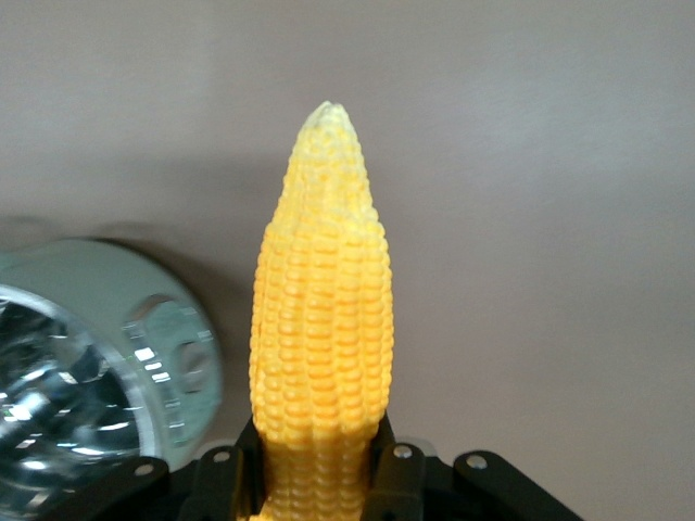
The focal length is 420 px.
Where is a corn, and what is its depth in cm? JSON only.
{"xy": [321, 325], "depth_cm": 11.6}
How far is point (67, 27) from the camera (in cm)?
35.7
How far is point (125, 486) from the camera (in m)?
0.100
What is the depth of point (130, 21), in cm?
35.0
